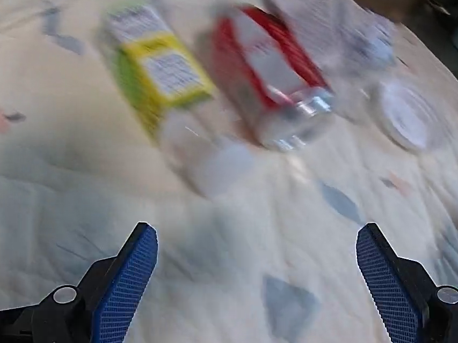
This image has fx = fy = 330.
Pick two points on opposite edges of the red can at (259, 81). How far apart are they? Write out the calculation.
Actual size ≈ 6.7 cm
Endpoints: (232, 101), (304, 51)
Apparent size = √((304 - 232)² + (101 - 51)²) = 88 px
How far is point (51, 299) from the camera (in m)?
0.07
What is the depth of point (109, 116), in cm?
22.7
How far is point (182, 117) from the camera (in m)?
0.19
